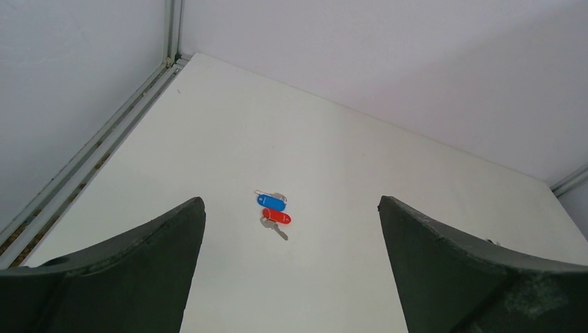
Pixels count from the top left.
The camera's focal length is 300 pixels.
Horizontally speaking, is the key at [270, 225] right of the tool tip? True or false?
false
Determine the axial distance between the fingertips and the key at [270, 225]. Report lengths in cm.
approximately 15.0 centimeters
